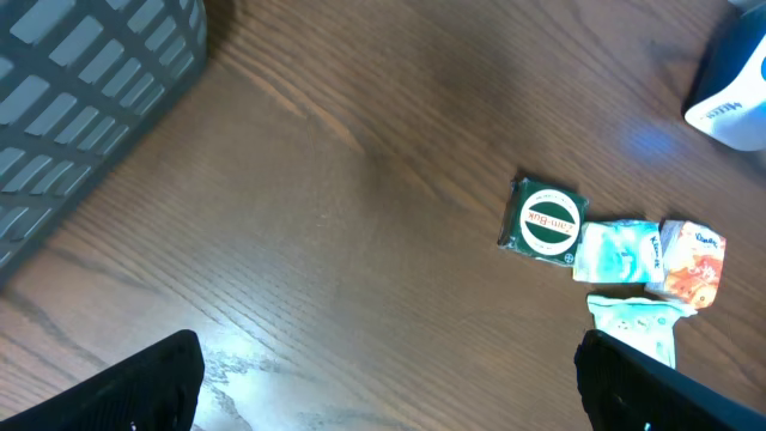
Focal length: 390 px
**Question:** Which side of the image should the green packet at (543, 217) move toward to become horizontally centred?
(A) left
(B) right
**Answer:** A

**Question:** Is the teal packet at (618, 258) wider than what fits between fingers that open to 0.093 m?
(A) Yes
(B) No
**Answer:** B

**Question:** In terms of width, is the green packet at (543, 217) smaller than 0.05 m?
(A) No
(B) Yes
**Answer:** A

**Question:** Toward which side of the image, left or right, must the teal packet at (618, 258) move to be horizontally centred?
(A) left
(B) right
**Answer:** A

